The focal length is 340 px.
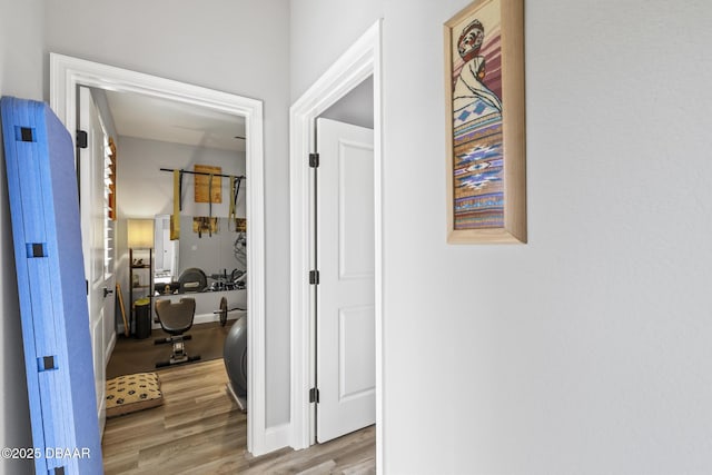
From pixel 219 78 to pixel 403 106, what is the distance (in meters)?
1.36

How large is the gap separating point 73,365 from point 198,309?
454 centimetres

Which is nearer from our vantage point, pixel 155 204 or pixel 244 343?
pixel 244 343

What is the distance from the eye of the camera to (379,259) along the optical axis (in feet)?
4.53

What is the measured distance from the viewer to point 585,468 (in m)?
0.71

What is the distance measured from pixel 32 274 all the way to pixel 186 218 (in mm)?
4696

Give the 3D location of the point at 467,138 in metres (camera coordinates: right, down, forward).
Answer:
(0.31, -0.28, 0.96)

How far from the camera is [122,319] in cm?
489

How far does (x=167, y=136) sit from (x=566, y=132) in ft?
18.1

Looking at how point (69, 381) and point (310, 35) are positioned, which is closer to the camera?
point (69, 381)

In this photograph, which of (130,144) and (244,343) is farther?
(130,144)

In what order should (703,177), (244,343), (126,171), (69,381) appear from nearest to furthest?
(703,177) < (69,381) < (244,343) < (126,171)

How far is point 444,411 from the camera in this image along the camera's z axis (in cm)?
107

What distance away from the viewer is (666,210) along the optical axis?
59 cm

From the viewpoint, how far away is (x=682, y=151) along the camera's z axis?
0.57 m

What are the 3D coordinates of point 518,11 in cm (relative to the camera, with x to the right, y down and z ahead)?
(39, -54, 81)

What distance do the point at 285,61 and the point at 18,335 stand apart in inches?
78.2

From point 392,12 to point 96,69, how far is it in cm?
148

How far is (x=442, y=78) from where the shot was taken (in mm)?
1064

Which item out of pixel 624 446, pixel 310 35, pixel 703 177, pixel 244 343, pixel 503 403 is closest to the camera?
pixel 703 177

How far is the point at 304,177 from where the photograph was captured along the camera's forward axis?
2230 mm

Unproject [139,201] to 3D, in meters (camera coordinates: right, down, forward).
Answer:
(-3.29, -0.54, 5.18)

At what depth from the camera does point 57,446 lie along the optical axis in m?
1.17
